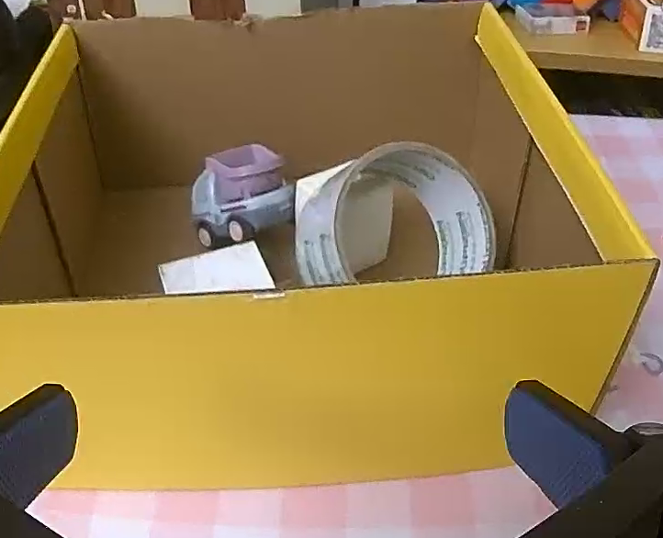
A string stretched from point (x=342, y=75) to point (x=187, y=99) would measure 0.090 meters.
In the real scene, point (x=106, y=391) and point (x=410, y=75) are separated by 0.252 meters, point to point.
Comparing point (x=106, y=391) with point (x=515, y=489), the object at greater depth is point (x=515, y=489).
Point (x=410, y=75) sits 0.380 meters from the camera.
